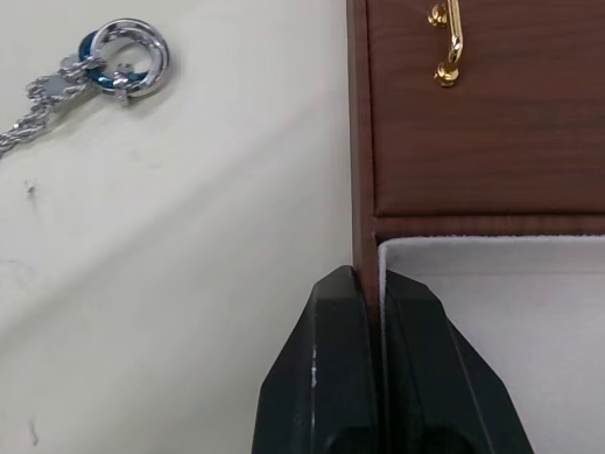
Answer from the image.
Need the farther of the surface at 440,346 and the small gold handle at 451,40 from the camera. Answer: small gold handle at 451,40
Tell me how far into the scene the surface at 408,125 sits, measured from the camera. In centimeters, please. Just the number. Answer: 9.0
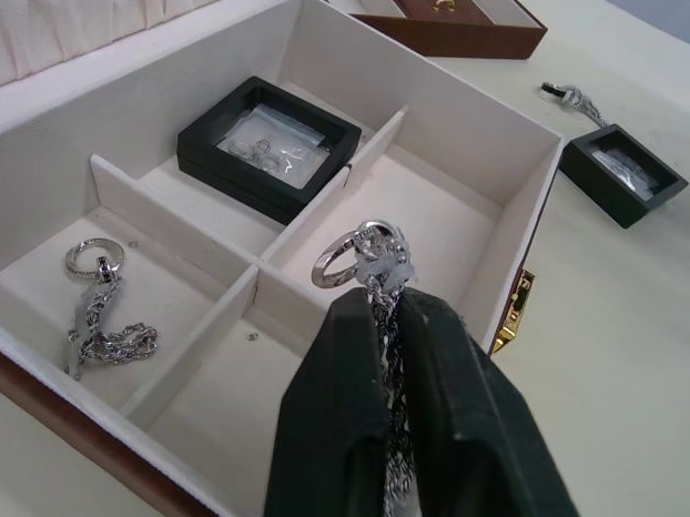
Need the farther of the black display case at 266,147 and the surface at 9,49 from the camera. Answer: black display case at 266,147
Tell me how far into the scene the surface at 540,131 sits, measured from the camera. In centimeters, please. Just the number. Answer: 21.6
